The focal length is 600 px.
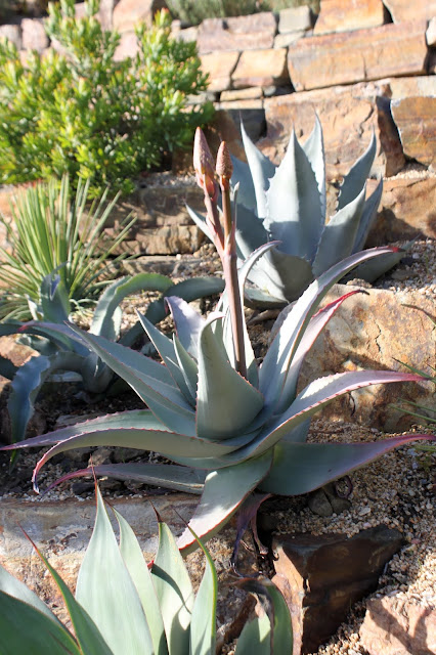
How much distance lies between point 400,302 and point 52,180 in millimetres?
2183

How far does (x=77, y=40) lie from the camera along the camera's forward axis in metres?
3.89

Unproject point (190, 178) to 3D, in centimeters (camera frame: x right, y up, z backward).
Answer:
(-18, 97, -390)

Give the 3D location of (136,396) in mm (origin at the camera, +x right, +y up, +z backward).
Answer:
(-336, -285, -2480)

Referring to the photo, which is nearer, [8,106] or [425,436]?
[425,436]

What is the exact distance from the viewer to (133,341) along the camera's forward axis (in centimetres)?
250

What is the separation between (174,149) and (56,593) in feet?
9.99

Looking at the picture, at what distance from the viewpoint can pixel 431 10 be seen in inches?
163

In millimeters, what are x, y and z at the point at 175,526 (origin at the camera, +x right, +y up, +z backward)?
(-117, -546, -1650)

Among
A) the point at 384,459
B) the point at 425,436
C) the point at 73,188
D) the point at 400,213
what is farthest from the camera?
the point at 73,188

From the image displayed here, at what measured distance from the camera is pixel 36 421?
228 centimetres

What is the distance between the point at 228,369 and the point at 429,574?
733mm

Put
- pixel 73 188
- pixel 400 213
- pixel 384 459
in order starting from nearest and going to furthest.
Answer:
1. pixel 384 459
2. pixel 400 213
3. pixel 73 188

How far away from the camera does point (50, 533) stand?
1690 millimetres

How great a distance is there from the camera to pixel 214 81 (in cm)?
468

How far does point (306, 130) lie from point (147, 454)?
8.62 ft

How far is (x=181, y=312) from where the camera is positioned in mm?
1896

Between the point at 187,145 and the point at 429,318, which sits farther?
the point at 187,145

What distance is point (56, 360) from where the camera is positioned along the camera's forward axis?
2.21 metres

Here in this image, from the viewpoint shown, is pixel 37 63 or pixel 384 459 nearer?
pixel 384 459

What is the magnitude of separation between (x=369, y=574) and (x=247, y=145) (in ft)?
6.11

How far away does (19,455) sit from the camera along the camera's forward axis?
2.16 meters

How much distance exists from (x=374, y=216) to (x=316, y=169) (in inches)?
13.8
